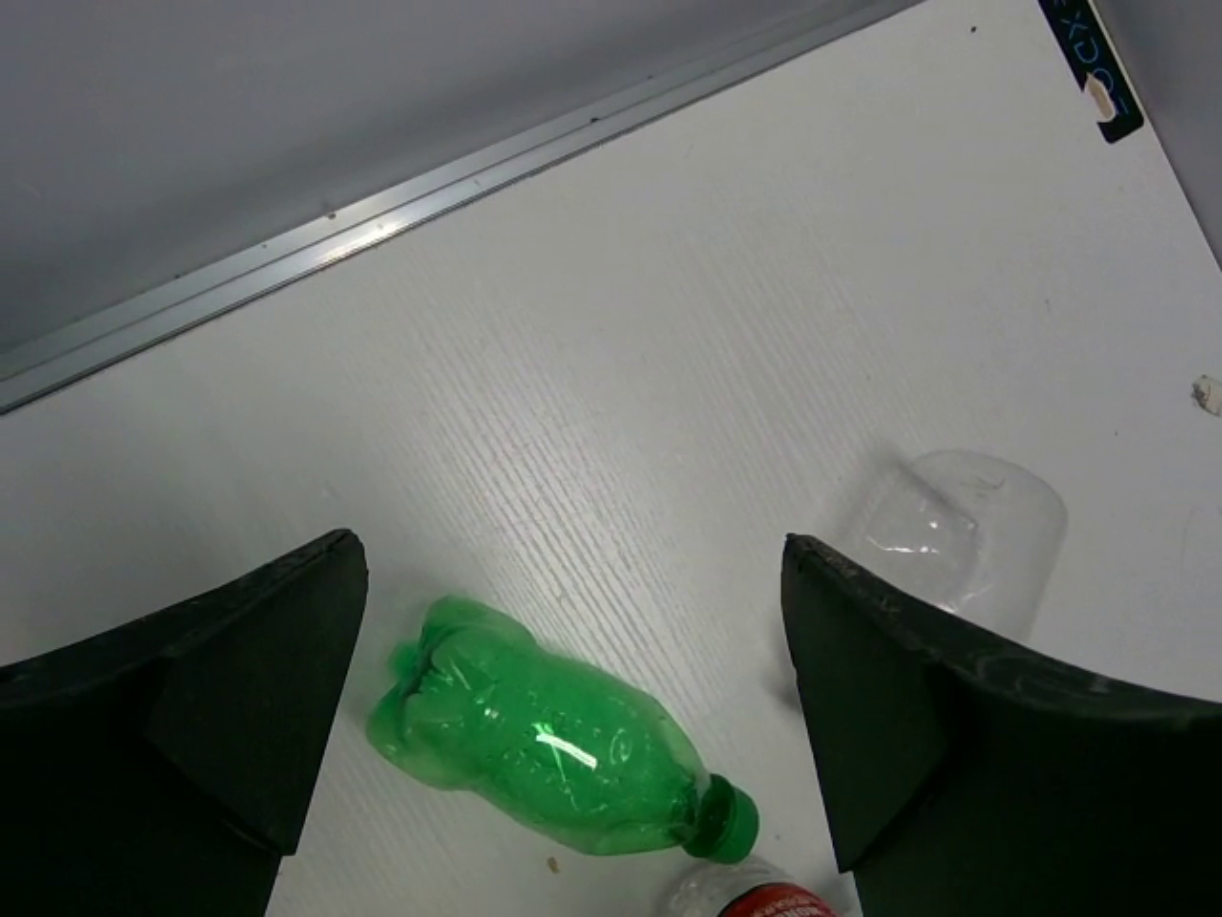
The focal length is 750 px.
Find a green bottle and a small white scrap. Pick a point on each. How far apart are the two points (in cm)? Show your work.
Green bottle: at (569, 749), depth: about 25.6 cm
Small white scrap: at (1207, 390), depth: about 42.5 cm
Gap across the image: about 38.6 cm
Depth gap = 42.5 - 25.6 = 16.9 cm
Straight-line distance = sqrt(gap across the image^2 + depth gap^2) = sqrt(38.6^2 + 16.9^2) = 42.1 cm
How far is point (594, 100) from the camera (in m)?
0.353
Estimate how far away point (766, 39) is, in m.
0.378
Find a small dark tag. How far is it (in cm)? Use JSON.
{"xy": [1100, 58], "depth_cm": 42.0}
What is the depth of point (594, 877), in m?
0.305
